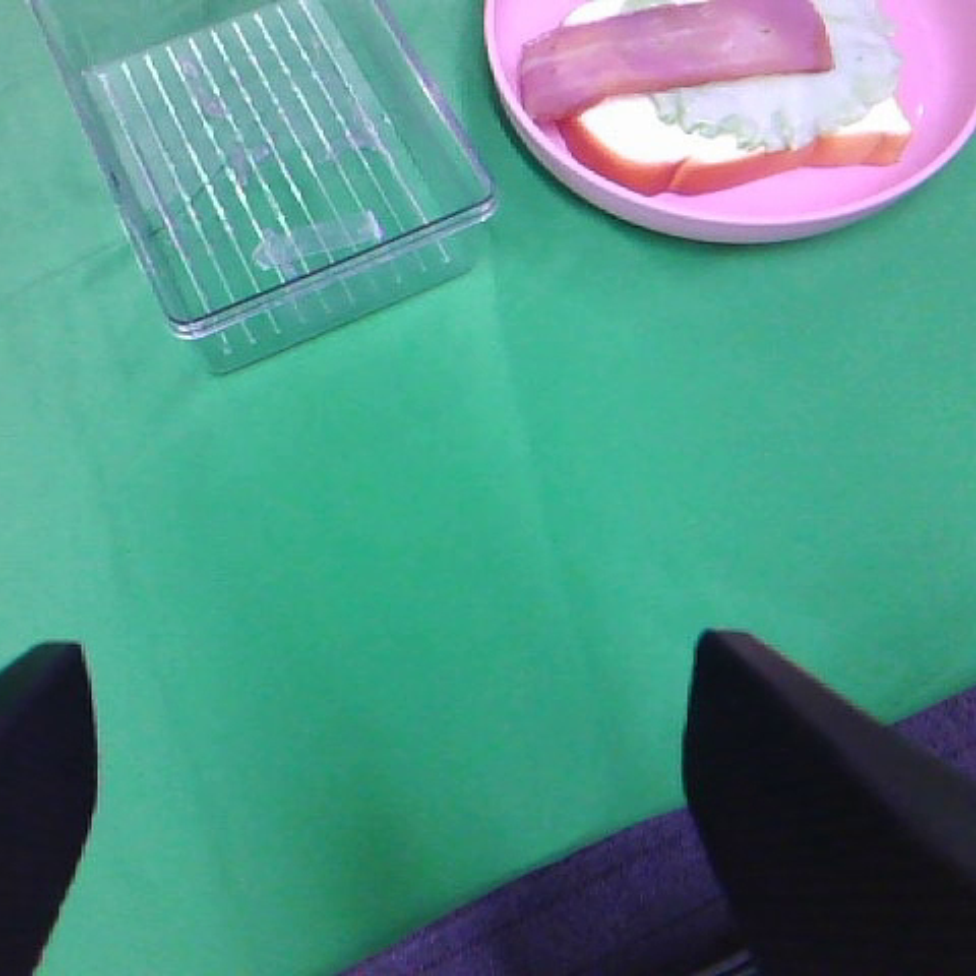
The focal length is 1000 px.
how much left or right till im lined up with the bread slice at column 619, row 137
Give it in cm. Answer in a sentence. Compared with the fingertips, the bread slice at column 619, row 137 sits off to the side by 10 cm to the right.
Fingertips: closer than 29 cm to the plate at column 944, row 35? no
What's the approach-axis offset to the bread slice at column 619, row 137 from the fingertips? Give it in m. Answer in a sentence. The approach depth from the fingertips to the bread slice at column 619, row 137 is about 0.33 m.
